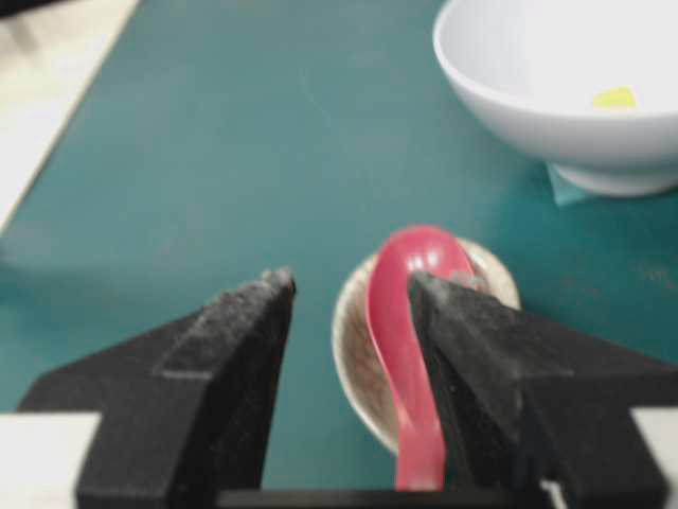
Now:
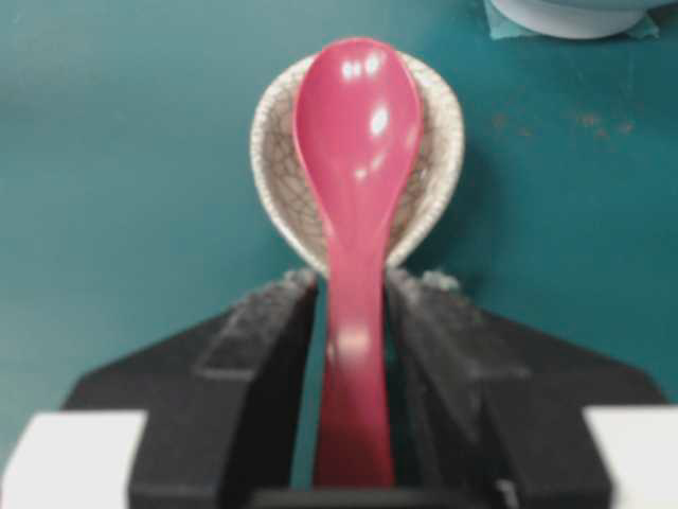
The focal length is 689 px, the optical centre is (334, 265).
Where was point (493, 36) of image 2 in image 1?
[558, 204]
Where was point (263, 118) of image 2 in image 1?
[342, 311]
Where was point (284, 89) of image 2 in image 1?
[360, 284]
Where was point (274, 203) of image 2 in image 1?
[354, 390]
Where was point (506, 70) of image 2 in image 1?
[573, 235]
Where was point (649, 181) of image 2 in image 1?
out of view
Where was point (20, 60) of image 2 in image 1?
[157, 277]
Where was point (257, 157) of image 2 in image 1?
[339, 349]
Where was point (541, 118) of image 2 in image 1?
[609, 278]
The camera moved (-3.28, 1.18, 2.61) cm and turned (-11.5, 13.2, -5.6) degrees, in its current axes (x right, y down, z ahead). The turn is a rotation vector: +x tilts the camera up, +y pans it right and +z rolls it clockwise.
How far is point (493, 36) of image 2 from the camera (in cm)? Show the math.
Match in image 1: (558, 204)
Lens distortion: small
With the camera's turn undone = (558, 204) rotated by (11.5, -13.2, 5.6) degrees = (408, 81)
Disparity in x = 408 - 493 = -85 px
Pixels from centre = 408 - 334 = 74 px
Depth = (focal length * move right - pixels from centre * move ahead) / disparity = (689 * (-3.28) - 74 * 2.61) / (-85) = (-2259.92 - 193.14) / (-85) = -2453.06 / (-85) = 28.9 cm
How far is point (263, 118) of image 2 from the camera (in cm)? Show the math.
Match in image 1: (342, 311)
Lens distortion: small
With the camera's turn undone = (342, 311) rotated by (11.5, -13.2, 5.6) degrees = (182, 164)
Disparity in x = 182 - 263 = -81 px
Pixels from centre = 182 - 334 = -152 px
Depth = (focal length * move right - pixels from centre * move ahead) / disparity = (689 * (-3.28) - (-152) * 2.61) / (-81) = (-2259.92 - (-396.72)) / (-81) = -1863.2 / (-81) = 23.0 cm
